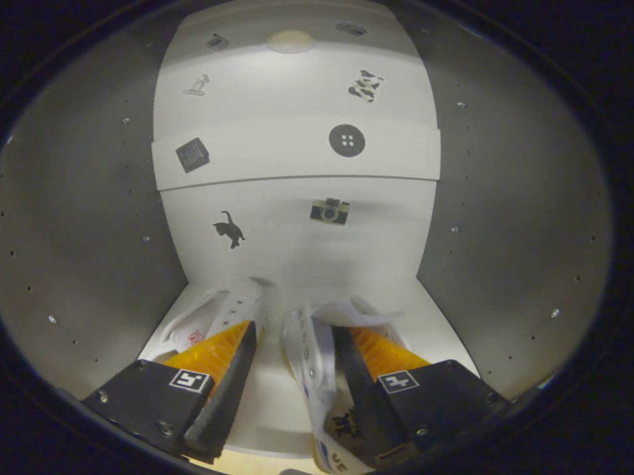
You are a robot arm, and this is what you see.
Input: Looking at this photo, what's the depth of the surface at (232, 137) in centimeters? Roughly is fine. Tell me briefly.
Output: 19 cm or so.
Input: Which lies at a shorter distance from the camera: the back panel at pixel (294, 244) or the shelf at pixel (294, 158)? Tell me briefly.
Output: Going with the shelf.
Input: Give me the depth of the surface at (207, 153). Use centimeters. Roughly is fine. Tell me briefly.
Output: It's roughly 19 cm from the lens.
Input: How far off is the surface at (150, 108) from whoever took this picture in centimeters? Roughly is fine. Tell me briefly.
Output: 15 cm.
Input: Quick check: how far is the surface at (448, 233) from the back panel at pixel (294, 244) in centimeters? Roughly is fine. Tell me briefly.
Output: Close to 18 cm.
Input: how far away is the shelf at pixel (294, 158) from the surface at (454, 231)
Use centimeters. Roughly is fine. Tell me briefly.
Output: Around 20 cm, point to point.
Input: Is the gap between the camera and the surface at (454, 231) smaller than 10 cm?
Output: no
